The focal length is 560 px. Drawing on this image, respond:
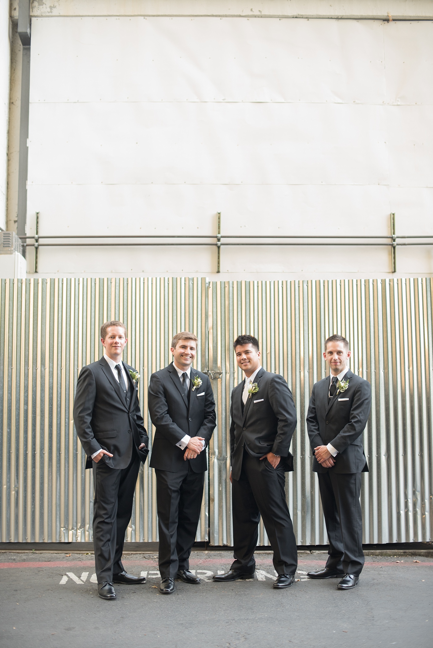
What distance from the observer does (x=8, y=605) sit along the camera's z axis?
161 inches

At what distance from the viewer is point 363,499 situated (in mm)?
5629

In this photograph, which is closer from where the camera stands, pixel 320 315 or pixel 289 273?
pixel 320 315

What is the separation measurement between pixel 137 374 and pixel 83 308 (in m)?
1.29

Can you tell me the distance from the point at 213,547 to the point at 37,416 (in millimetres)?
2237

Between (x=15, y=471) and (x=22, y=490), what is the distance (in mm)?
202

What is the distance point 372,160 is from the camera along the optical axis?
311 inches

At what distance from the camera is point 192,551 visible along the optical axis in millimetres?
5648

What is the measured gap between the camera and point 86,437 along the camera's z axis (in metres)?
4.38

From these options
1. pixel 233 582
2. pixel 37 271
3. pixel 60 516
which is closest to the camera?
pixel 233 582

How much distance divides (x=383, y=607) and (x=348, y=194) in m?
5.44

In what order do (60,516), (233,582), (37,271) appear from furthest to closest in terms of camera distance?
(37,271) > (60,516) > (233,582)

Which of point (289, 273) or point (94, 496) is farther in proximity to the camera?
point (289, 273)

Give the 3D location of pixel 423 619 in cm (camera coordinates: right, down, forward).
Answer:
(141, 201, 381)

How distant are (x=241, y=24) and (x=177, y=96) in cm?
143

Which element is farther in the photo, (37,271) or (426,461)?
(37,271)

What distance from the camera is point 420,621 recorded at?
3.77m

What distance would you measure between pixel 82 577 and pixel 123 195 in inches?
194

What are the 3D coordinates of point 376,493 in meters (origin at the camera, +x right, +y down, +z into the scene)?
(1.60, 1.69, 5.61)

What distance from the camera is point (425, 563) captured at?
5301 mm

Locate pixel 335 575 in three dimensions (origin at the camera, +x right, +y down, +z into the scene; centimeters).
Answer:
(102, 216, 481)

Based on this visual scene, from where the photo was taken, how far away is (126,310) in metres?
5.75

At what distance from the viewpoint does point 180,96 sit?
789 centimetres
